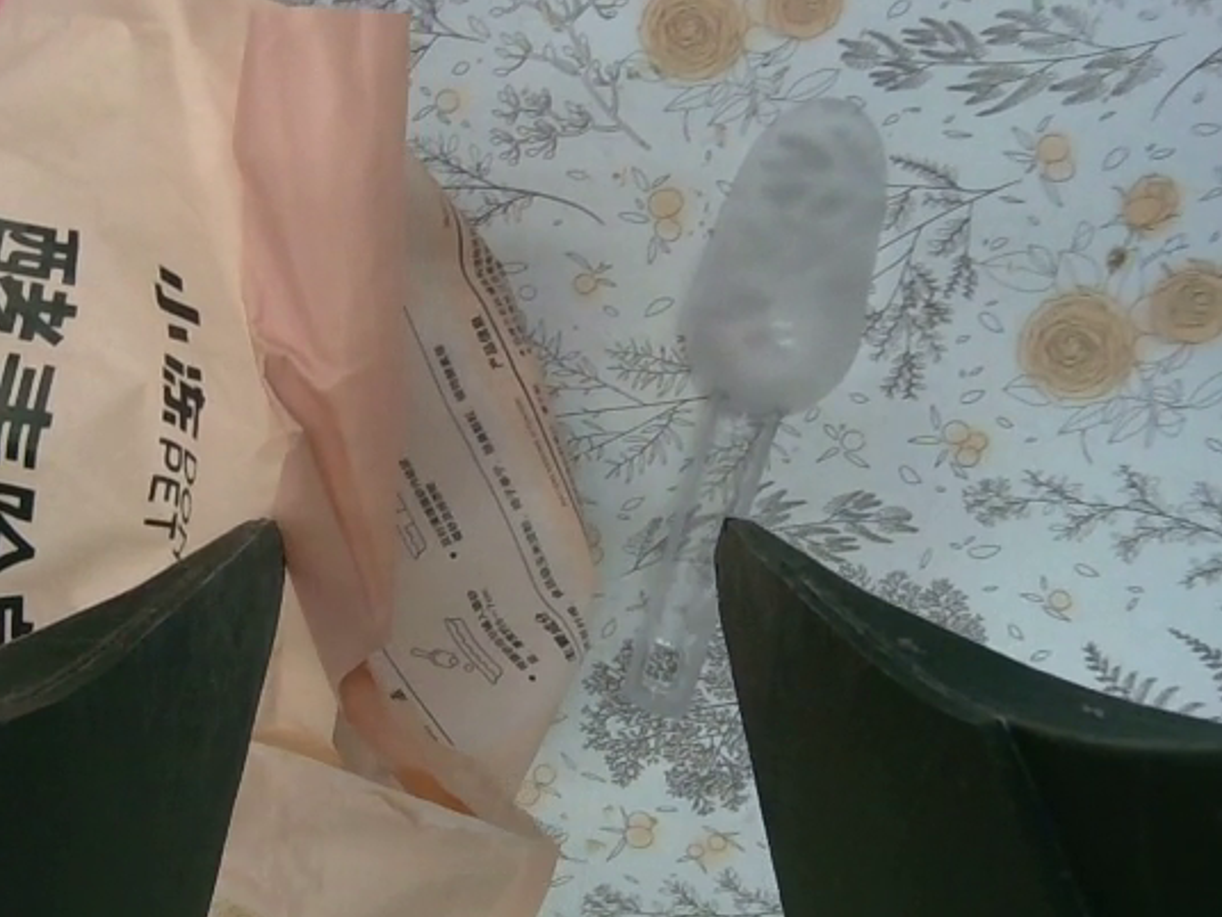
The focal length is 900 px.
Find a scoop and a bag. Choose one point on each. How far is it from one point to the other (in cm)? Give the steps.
Scoop: pixel (771, 322), depth: about 33.6 cm
Bag: pixel (165, 356), depth: about 17.3 cm
Difference across the image: about 16.8 cm
Depth difference = 33.6 - 17.3 = 16.3 cm
Straight-line distance = sqrt(difference across the image^2 + depth difference^2) = sqrt(16.8^2 + 16.3^2) = 23.4 cm
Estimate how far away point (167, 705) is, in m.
0.100
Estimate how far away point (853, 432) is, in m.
0.334
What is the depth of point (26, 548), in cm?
18.1
